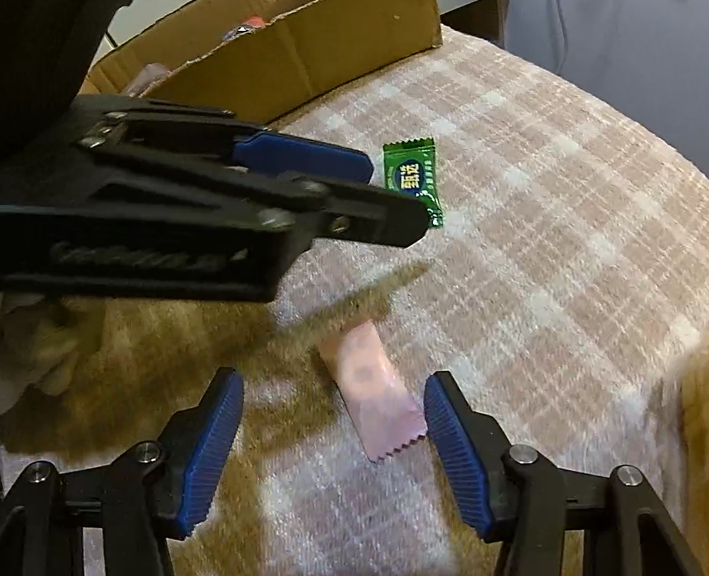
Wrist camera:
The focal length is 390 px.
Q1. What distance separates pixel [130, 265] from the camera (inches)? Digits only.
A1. 2.4

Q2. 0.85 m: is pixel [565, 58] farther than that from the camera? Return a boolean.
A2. false

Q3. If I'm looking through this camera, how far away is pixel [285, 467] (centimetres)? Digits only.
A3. 12.4

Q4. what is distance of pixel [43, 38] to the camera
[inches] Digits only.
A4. 1.9

